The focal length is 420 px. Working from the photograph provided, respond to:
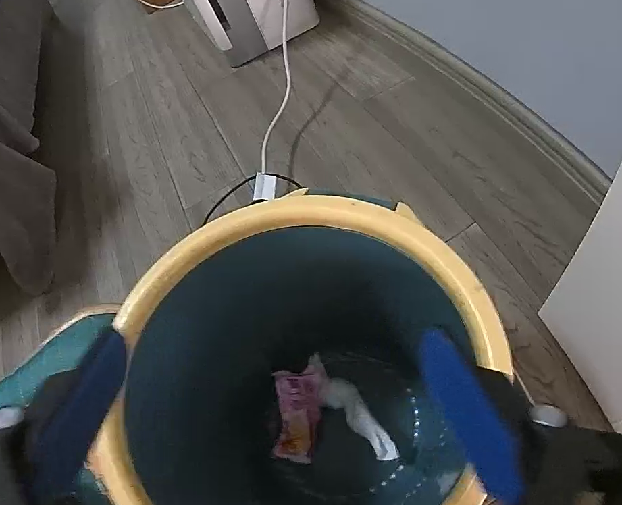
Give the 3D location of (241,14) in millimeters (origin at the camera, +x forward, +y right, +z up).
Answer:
(750, -137, 491)

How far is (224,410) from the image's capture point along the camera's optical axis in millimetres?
371

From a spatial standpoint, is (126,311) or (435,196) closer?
(126,311)

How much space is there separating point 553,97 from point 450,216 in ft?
0.702

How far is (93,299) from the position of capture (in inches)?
25.12

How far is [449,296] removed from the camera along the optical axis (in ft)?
0.777

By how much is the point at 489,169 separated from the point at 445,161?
0.222 feet

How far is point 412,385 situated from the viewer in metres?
0.437

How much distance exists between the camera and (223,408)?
1.216 ft

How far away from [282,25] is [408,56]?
0.303m

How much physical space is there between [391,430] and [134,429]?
0.922 feet

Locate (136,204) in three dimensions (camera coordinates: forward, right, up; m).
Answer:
(0.719, -0.322, 0.086)

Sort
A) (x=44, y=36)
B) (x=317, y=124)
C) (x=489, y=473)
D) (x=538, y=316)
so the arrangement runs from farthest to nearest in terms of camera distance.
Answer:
(x=44, y=36) > (x=317, y=124) > (x=538, y=316) > (x=489, y=473)

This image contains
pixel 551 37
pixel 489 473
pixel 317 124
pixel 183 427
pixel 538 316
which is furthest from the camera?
pixel 317 124

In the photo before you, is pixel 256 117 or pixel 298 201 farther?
pixel 256 117

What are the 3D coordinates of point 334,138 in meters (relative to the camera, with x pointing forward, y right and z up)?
(0.665, 0.040, 0.186)

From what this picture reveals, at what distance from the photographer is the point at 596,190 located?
434 mm

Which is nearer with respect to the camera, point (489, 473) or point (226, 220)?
point (489, 473)

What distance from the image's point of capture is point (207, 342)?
0.324 metres

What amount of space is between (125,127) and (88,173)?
0.138 metres

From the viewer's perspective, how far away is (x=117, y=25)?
1.237m

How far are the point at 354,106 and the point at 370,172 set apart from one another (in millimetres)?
155

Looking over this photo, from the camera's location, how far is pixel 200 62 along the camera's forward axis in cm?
90.6
